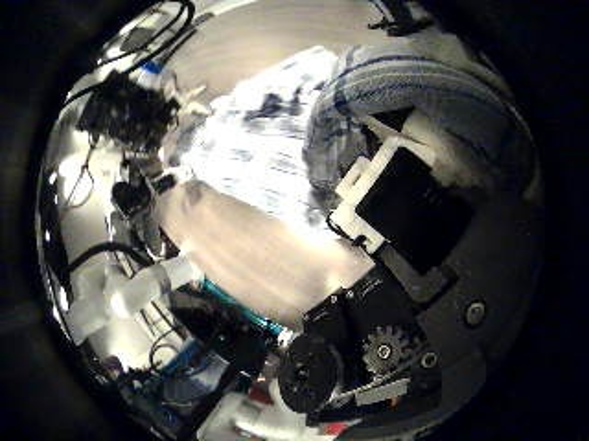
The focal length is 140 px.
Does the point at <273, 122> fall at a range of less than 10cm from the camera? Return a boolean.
false
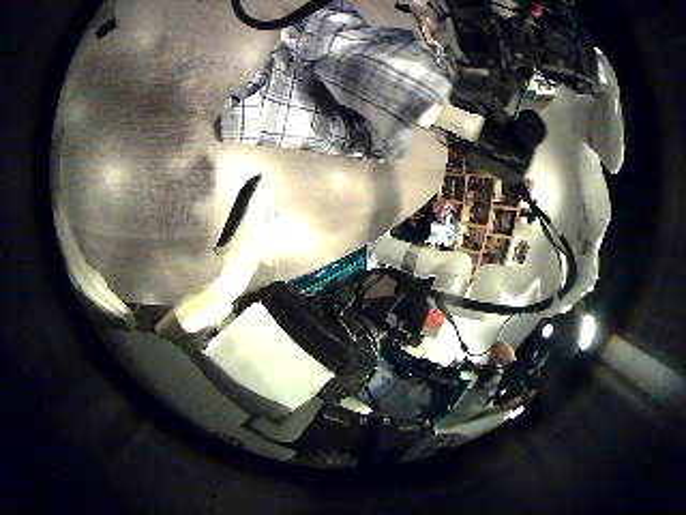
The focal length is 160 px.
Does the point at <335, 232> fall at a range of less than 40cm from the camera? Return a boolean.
true
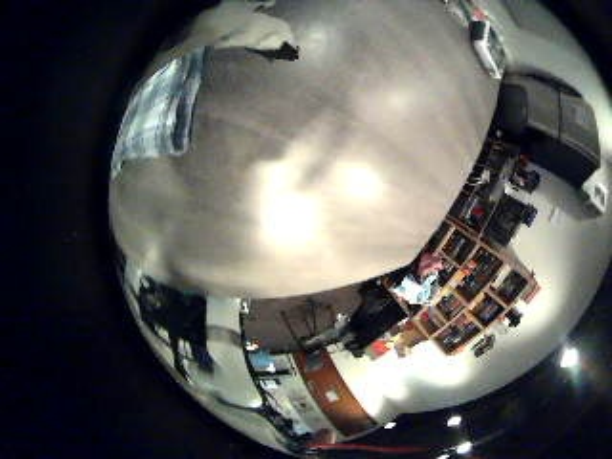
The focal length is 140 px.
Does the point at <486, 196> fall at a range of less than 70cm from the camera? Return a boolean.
false
